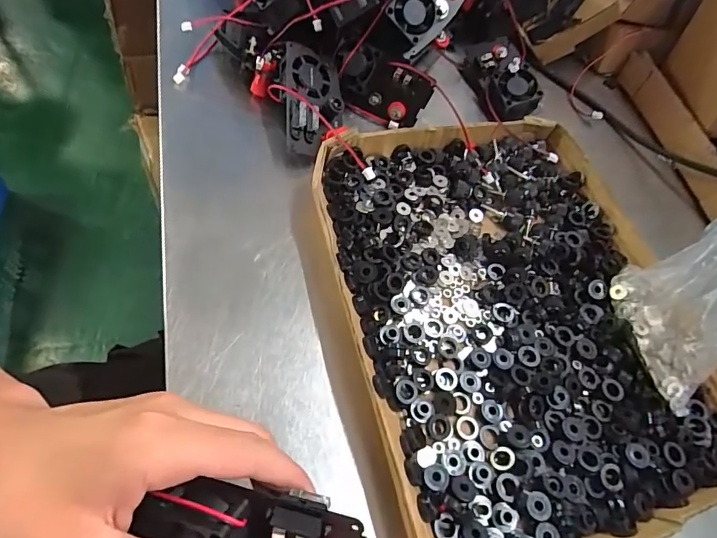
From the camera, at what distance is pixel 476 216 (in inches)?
15.03

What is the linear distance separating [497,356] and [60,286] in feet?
4.27

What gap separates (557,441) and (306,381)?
0.535 ft

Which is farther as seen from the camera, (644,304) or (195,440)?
(644,304)

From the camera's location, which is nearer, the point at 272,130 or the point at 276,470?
the point at 276,470

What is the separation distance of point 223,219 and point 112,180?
1.18m

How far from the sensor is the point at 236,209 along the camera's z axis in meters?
0.36

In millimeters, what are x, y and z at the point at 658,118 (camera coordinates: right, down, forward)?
(300, -151, 463)

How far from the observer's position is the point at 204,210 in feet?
1.17

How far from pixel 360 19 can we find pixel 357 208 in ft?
0.54

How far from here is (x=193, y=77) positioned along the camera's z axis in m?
0.42

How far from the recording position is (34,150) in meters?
1.34

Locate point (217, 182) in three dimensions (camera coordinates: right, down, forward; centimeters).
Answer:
(-11.3, -7.0, 37.0)

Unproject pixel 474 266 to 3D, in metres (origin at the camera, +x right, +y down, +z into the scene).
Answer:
(0.089, -0.002, 0.355)

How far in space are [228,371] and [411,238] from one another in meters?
0.16

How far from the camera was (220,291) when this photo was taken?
0.32 m

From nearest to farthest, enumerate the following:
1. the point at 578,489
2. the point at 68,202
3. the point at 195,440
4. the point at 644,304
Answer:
1. the point at 195,440
2. the point at 578,489
3. the point at 644,304
4. the point at 68,202

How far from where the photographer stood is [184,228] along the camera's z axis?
0.34 m

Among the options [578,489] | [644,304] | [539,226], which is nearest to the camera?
[578,489]

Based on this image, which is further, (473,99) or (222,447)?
(473,99)

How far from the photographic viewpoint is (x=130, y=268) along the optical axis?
127.3cm

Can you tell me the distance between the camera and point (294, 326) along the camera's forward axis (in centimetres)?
31.4

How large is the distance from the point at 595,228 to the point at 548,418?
169 millimetres
